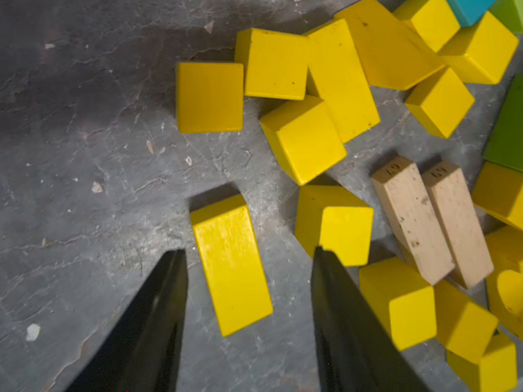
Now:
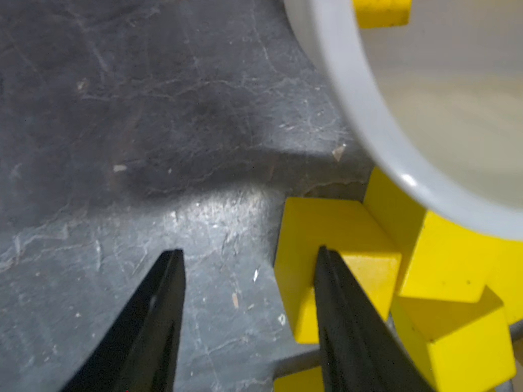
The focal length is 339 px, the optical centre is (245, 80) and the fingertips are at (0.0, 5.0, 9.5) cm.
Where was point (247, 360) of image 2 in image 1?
[166, 197]
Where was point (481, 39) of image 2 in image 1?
out of view
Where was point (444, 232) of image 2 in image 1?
[267, 42]
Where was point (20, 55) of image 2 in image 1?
out of view
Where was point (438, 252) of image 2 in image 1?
[266, 60]
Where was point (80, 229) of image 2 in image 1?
[24, 94]
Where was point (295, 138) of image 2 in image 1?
[175, 18]
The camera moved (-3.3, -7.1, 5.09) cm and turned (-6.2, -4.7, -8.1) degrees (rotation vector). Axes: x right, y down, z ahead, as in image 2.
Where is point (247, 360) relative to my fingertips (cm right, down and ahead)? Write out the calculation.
In image 1: (166, 197)
Lens distortion: small
Without the rotation = (166, 197) rotated by (6.2, 4.7, 8.1) degrees = (184, 146)
Shift in y = 146 - 360 = -214 px
Pixels from centre = 146 - 80 = 66 px
Depth = (focal length × move down - pixels from centre × move ahead) / shift = (339 × (-7.1) - 66 × 5.09) / (-214) = (-2406.9 - 335.94) / (-214) = -2742.84 / (-214) = 12.8 cm
Right of the camera ≈ 0.1 cm
Down from the camera ≈ 9.9 cm
From the fingertips = (right, down, depth) - fingertips = (0.1, 9.9, 12.8) - (0.0, 5.0, 9.5) = (0.1, 4.9, 3.3) cm
Would closing now pinch that exact spot? no
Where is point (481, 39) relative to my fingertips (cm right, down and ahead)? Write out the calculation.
In image 1: out of view, so can't triangulate
Estimated depth ≈ 11.9 cm
Right of the camera = (x - centre x) × depth / focal length = (481 - 245) × 11.9 / 339 = 8.3 cm
Down from the camera = (y - centre y) × depth / focal length = (39 - 80) × 11.9 / 339 = -1.4 cm
From the fingertips = (right, down, depth) - fingertips = (8.3, -1.4, 11.9) - (0.0, 5.0, 9.5) = (8.3, -6.4, 2.4) cm
Would closing now pinch that exact spot? no
